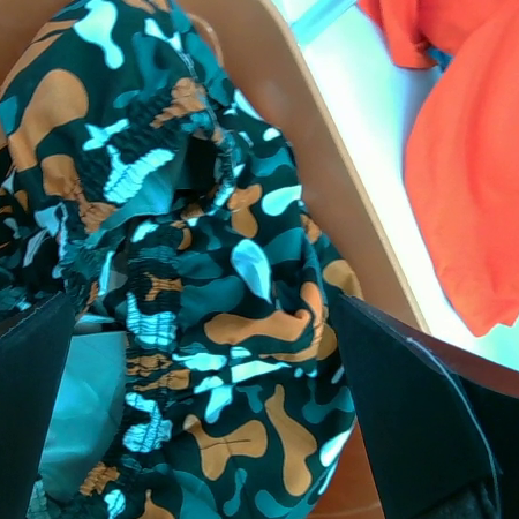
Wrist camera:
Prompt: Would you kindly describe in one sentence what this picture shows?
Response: Dark gripper fingers are around a crumpled camouflage-patterned garment in an orange-brown container, with a piece of red-orange fabric on a pale surface beside it.

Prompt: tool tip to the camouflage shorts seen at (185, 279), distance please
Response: About 10.2 centimeters.

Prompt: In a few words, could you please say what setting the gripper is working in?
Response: Over an orange-brown bin

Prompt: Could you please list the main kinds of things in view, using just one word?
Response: Fabric

